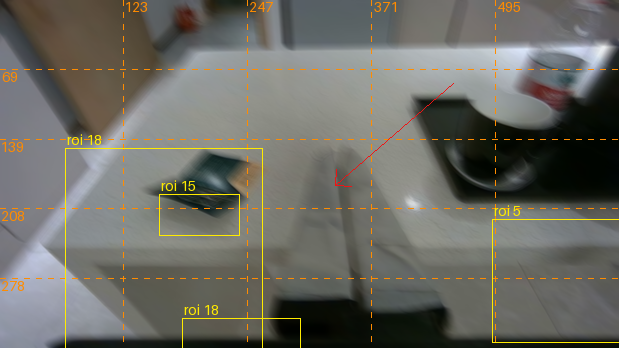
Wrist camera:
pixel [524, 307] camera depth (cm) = 114.2
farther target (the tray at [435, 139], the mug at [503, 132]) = tray
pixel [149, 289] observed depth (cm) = 44.7
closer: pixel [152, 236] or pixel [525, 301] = pixel [152, 236]
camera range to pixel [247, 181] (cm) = 42.0
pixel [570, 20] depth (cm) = 37.9
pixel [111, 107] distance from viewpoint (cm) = 212.7
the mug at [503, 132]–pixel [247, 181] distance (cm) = 31.0
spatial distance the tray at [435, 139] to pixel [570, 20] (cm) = 20.5
